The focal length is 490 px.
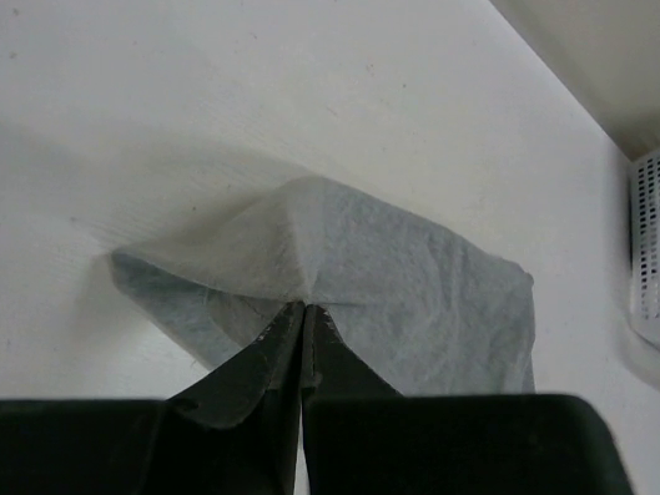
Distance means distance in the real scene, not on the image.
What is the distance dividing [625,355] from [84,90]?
68.1 centimetres

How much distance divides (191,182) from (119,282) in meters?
0.074

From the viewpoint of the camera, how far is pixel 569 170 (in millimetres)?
622

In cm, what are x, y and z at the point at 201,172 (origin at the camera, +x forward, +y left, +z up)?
(29.5, 7.8, 4.5)

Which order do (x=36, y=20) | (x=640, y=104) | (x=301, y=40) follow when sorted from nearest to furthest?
(x=36, y=20) < (x=301, y=40) < (x=640, y=104)

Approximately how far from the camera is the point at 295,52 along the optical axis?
0.361 m

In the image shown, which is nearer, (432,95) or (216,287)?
(216,287)

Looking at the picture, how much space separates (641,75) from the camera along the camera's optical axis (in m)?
0.658

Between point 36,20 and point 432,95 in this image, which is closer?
point 36,20

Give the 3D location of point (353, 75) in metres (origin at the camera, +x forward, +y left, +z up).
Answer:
(0.397, -0.019, 0.139)

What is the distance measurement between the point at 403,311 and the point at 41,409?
0.357 meters

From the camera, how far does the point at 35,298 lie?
22.7 cm

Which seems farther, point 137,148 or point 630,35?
point 630,35

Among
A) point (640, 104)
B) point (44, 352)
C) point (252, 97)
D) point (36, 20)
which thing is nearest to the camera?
point (44, 352)

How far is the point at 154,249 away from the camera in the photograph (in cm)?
26.7

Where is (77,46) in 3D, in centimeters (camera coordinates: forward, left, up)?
(26.1, 13.7, 10.9)

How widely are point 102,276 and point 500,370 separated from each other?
0.353 metres

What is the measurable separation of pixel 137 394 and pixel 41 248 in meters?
0.088

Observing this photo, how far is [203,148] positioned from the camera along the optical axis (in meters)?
0.299

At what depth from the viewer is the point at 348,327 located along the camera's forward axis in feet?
1.125

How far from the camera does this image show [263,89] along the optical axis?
33.7cm

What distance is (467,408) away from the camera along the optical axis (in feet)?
0.107

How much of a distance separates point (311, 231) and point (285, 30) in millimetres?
151
